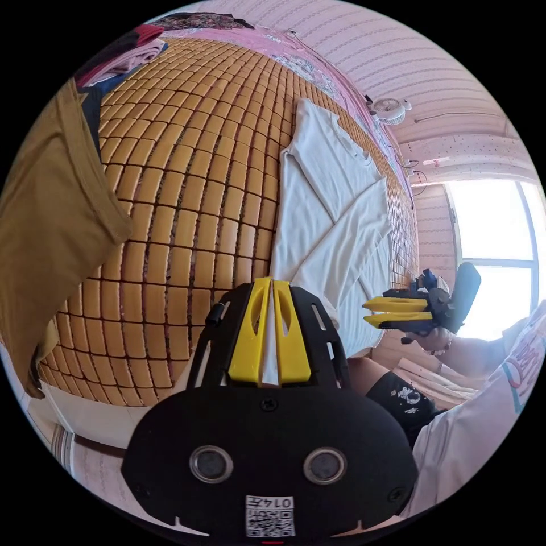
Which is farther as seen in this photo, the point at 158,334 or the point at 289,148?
the point at 289,148

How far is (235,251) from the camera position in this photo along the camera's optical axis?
7.22 inches

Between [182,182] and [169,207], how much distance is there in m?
0.03

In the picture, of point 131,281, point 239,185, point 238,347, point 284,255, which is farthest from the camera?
point 284,255

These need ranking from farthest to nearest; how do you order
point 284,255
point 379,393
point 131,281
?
point 379,393, point 284,255, point 131,281

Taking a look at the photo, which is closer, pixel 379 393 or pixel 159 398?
pixel 159 398

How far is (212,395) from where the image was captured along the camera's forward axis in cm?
4.7

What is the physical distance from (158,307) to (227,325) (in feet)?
0.36

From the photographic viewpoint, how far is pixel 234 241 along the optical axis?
0.18 meters

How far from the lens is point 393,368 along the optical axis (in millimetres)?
1357

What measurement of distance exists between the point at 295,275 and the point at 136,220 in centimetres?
21.3

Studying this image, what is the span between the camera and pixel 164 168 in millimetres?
126

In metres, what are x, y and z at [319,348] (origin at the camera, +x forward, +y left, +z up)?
(0.070, -0.021, -0.033)

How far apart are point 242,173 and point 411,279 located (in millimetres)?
1058

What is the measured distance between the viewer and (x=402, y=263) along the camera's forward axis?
1.998 feet

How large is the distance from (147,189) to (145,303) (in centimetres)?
12.0

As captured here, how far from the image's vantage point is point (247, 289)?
0.349 ft

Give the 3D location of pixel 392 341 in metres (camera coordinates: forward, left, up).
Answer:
(1.541, -1.405, -0.754)

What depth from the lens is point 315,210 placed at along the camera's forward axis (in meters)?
0.26

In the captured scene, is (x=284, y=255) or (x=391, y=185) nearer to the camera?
(x=284, y=255)

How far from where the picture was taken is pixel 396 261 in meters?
0.55

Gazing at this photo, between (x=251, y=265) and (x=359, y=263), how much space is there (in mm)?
272

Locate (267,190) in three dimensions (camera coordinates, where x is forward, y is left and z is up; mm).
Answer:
(202, 12, 123)
